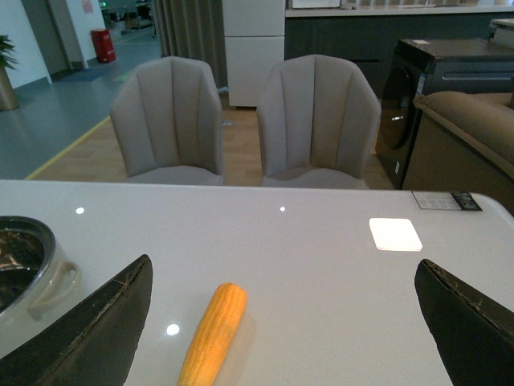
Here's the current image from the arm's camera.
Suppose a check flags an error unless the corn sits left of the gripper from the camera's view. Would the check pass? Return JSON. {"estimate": "yes"}
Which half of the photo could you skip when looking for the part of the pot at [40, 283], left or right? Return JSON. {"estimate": "right"}
